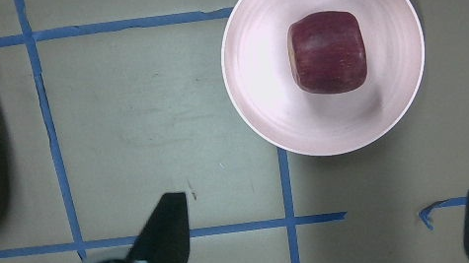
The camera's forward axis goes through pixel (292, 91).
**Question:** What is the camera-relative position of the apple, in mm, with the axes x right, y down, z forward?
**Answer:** (29, -35, 380)

